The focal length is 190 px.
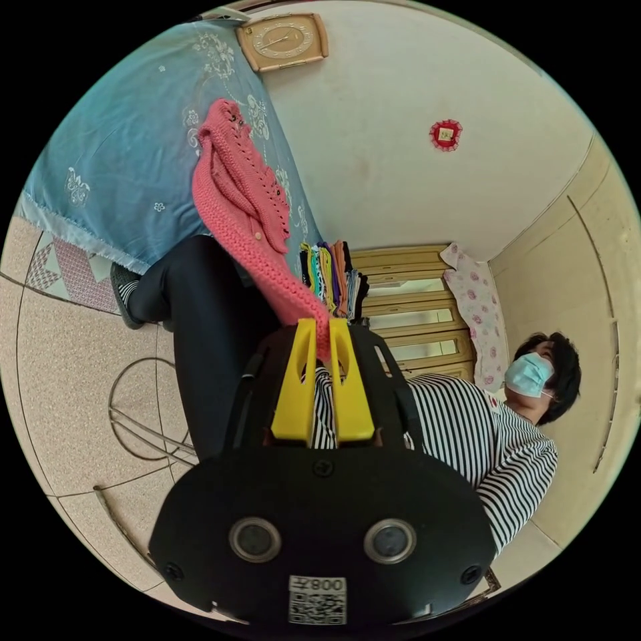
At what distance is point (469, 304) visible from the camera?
1.789 meters

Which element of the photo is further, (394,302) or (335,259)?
(394,302)

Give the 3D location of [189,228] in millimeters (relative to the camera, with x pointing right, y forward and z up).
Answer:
(-283, 308, 208)

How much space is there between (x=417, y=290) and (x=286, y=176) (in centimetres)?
190.0

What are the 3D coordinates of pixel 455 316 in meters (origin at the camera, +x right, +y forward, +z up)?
(1.600, 1.888, 0.114)

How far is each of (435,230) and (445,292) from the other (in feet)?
2.485

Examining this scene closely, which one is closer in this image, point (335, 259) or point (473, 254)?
point (335, 259)

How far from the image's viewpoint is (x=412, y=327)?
2.020m

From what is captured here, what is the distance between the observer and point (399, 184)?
4.069 feet

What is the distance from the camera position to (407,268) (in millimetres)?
2091

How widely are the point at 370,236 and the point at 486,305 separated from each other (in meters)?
1.659

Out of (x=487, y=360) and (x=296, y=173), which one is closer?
(x=296, y=173)

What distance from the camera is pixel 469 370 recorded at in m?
1.708

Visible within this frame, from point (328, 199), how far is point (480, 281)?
206.6cm

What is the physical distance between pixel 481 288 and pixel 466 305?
14.64 inches

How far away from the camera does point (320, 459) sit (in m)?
0.049

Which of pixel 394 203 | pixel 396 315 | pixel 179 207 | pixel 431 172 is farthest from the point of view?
pixel 396 315

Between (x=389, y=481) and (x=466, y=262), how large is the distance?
109.21 inches

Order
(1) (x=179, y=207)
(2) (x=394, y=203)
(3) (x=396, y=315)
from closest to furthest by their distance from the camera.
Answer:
(1) (x=179, y=207)
(2) (x=394, y=203)
(3) (x=396, y=315)

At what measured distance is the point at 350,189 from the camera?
133.7 cm

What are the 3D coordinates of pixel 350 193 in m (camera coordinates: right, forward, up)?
(0.257, 1.388, 1.154)

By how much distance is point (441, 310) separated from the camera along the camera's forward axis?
6.475 feet

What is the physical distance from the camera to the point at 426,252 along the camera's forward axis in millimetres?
2072
